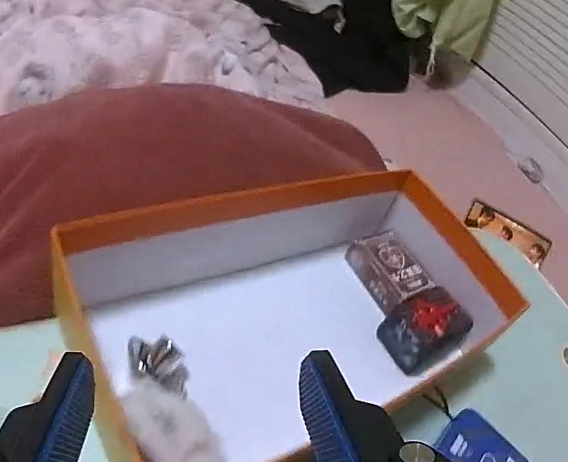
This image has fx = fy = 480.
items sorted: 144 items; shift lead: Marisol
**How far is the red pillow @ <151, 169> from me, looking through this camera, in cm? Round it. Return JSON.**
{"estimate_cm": 28}

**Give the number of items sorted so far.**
144 items

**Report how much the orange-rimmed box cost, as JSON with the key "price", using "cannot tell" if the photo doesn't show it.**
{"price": "cannot tell"}

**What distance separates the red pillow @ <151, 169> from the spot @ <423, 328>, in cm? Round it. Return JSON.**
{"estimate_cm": 19}

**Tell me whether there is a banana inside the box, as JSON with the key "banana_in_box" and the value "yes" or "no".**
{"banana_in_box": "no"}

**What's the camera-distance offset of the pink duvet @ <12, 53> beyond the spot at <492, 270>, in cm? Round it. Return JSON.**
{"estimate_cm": 15}

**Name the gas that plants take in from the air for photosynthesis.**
Carbon dioxide

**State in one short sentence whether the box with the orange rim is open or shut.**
The box is open.

